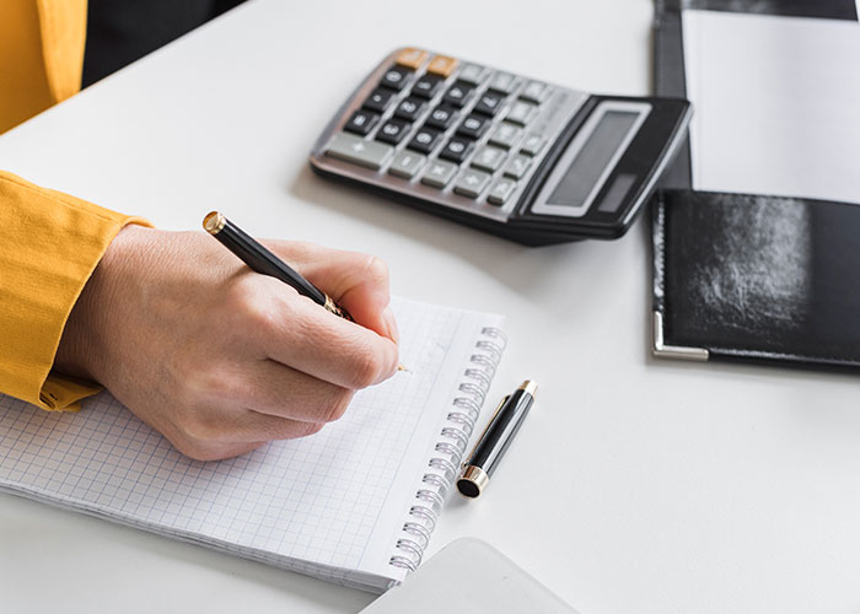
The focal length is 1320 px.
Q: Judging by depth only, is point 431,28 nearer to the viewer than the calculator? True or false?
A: false
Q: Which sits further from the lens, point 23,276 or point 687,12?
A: point 687,12
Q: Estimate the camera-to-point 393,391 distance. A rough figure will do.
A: 0.47 metres
